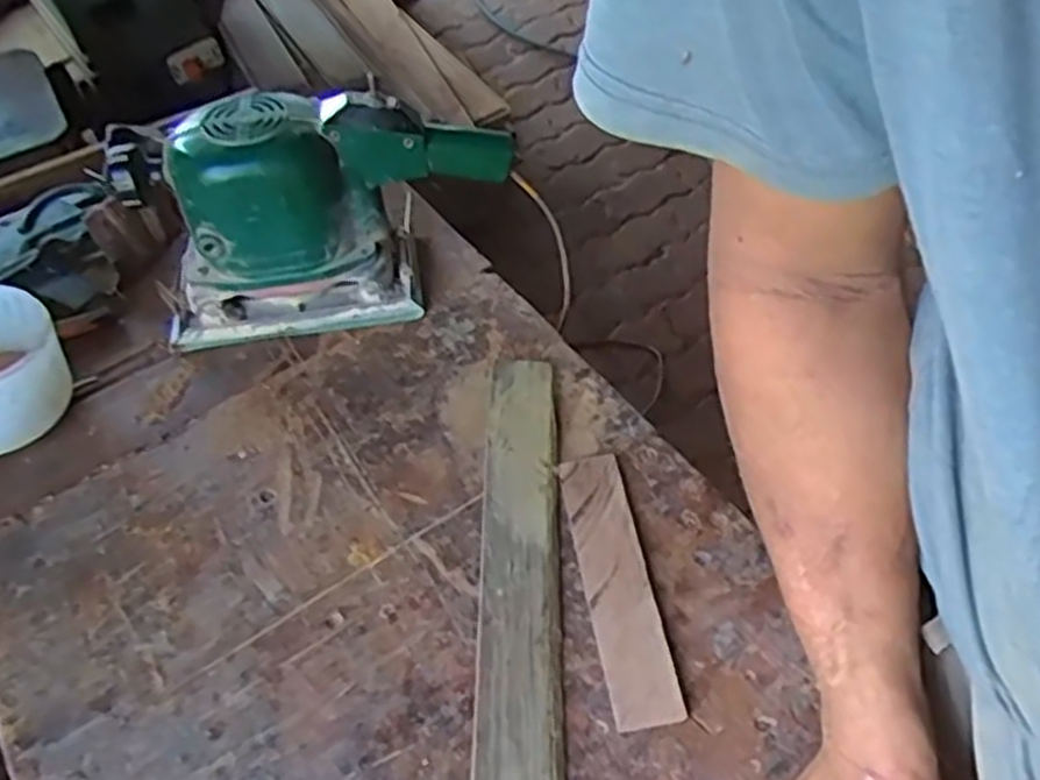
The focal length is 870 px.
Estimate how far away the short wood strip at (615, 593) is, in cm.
57.6
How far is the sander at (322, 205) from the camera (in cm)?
70.5
